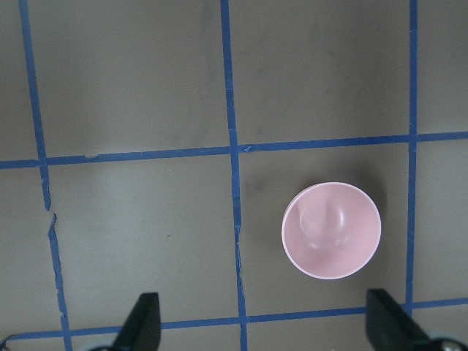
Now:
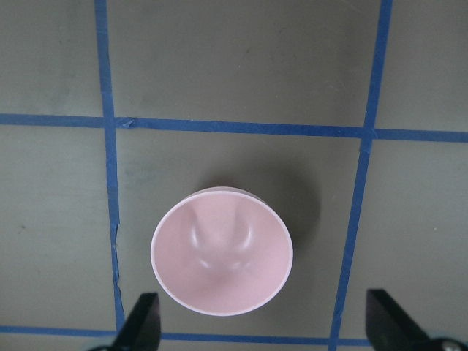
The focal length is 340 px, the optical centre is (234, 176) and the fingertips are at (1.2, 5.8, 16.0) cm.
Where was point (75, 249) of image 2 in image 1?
[208, 249]
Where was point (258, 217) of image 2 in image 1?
[349, 202]
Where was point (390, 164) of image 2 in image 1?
[431, 159]
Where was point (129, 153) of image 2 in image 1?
[248, 170]
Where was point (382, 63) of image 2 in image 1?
[416, 91]
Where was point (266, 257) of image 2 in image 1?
[357, 234]
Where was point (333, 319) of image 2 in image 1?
[406, 286]
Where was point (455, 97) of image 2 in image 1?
out of view
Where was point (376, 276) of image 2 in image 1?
[434, 247]
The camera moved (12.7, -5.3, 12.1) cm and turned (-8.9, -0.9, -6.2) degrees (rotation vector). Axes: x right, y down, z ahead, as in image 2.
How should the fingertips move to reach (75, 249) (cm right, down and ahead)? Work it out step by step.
Same point in image 1: (208, 249)
Lens distortion: small
With the camera's turn undone = (208, 249) rotated by (8.9, 0.9, 6.2) degrees = (209, 192)
Disparity in x = 209 - 75 = 134 px
Pixels from centre = 209 - 234 = -25 px
Depth = (focal length * move right - pixels from centre * move ahead) / disparity = (340 * 12.7 - (-25) * 12.1) / 134 = (4318 - (-302.5)) / 134 = 4620.5 / 134 = 34.5 cm
Right of the camera = (x - centre x) * depth / focal length = (75 - 234) * 34.5 / 340 = -16.1 cm
Down from the camera = (y - centre y) * depth / focal length = (249 - 176) * 34.5 / 340 = 7.4 cm
Offset = (right, down, depth) - fingertips = (-16.1, 7.4, 34.5) - (1.2, 5.8, 16.0) = (-17.3, 1.6, 18.5) cm
Would the fingertips close on that exact spot? no
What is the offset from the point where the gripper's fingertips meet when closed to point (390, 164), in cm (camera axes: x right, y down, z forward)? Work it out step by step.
Same point in image 1: (431, 159)
Lens distortion: small
With the camera's turn undone = (431, 159) rotated by (8.9, 0.9, 6.2) degrees = (445, 127)
Disparity in x = 445 - 390 = 55 px
Pixels from centre = 445 - 234 = 211 px
Depth = (focal length * move right - pixels from centre * move ahead) / disparity = (340 * 12.7 - 211 * 12.1) / 55 = (4318 - 2553.1) / 55 = 1764.9 / 55 = 32.1 cm
Right of the camera = (x - centre x) * depth / focal length = (390 - 234) * 32.1 / 340 = 14.7 cm
Down from the camera = (y - centre y) * depth / focal length = (164 - 176) * 32.1 / 340 = -1.1 cm
Offset = (right, down, depth) - fingertips = (14.7, -1.1, 32.1) - (1.2, 5.8, 16.0) = (13.5, -6.9, 16.1) cm
Would the fingertips close on that exact spot? no
